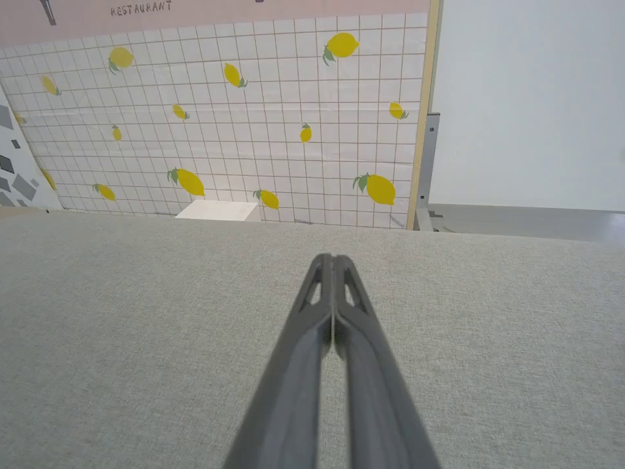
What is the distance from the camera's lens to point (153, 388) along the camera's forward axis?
228mm

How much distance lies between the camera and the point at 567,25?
2.437 feet

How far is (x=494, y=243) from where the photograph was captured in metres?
0.377

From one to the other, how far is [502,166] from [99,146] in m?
1.270

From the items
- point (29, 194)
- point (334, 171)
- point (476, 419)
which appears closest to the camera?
point (476, 419)

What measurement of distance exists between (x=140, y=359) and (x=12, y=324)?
0.153 meters

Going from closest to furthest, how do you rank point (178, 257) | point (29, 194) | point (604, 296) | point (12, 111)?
1. point (604, 296)
2. point (178, 257)
3. point (12, 111)
4. point (29, 194)

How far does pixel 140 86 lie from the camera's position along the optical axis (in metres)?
0.890

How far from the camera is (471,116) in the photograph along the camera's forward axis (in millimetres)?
901

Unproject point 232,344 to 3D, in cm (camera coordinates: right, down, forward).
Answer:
(-6.3, 8.8, 25.5)

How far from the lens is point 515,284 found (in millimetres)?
300

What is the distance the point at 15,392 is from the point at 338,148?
2.558 ft

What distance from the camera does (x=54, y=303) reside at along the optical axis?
1.027ft

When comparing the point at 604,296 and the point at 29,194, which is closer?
the point at 604,296

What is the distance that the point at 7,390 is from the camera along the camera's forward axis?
0.763ft

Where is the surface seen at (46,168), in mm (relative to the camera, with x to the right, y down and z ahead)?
(-944, -235, 1131)

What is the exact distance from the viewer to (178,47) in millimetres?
812

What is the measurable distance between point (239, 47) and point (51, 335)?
749 mm

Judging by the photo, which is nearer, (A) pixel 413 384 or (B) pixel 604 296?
(A) pixel 413 384

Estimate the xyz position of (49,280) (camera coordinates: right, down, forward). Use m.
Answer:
(-0.288, 0.050, 0.350)

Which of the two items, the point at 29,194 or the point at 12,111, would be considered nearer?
the point at 12,111

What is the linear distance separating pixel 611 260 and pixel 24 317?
605 mm

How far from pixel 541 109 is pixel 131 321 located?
1063 mm
